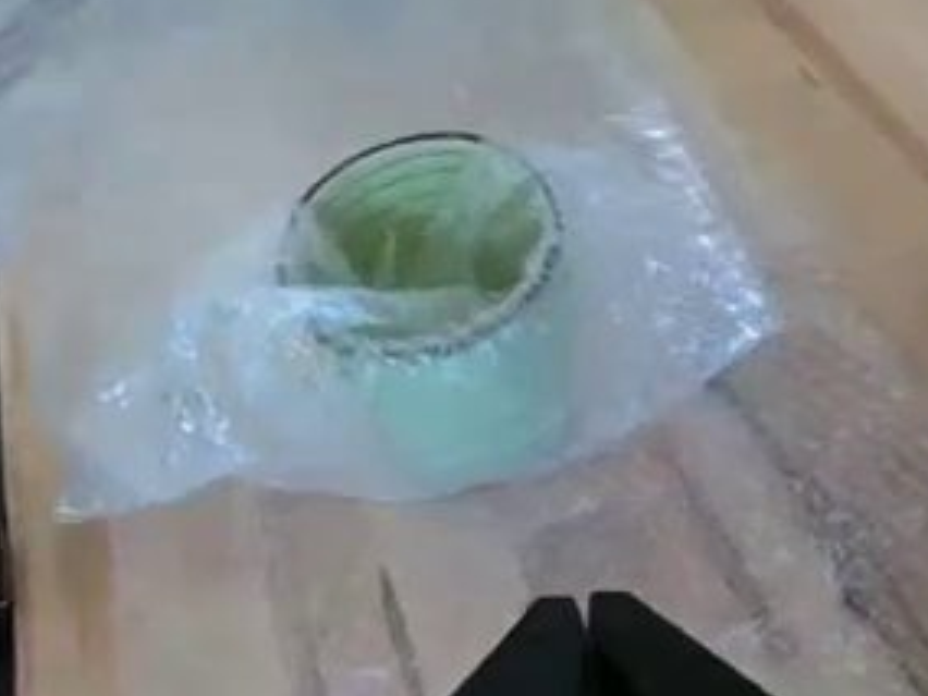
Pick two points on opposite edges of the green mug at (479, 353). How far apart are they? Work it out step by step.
Physical size ≈ 12.3 cm
Edge pixels: (370, 151), (539, 465)
Size in the image = √((539 − 370)² + (465 − 151)²) = 357 px
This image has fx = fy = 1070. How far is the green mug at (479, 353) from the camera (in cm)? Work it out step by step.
Depth = focal length × physical size ÷ size in the image = 1070 × 12.3 ÷ 357 = 36.9 cm
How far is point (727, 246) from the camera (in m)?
0.447
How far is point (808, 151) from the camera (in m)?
0.470
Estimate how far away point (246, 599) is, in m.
0.389
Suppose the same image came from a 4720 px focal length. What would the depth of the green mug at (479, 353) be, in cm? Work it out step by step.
Depth = focal length × physical size ÷ size in the image = 4720 × 12.3 ÷ 357 = 162.6 cm
